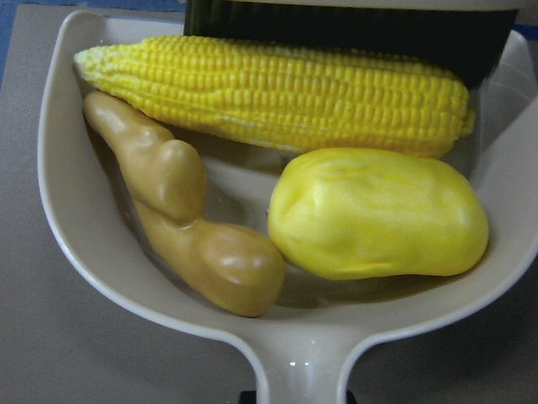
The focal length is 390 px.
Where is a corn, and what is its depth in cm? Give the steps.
Position in the image: (299, 100)
Edge pixels: (85, 80), (473, 113)
Apparent span = sqrt((473 - 85)^2 + (113 - 80)^2) = 389 px
True span ≈ 18.5 cm
Depth = focal length * true span / apparent span = 390 * 18.5 / 389 = 18.5 cm
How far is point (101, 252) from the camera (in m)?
0.167
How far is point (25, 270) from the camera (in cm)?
20.4
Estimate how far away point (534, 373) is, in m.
0.198
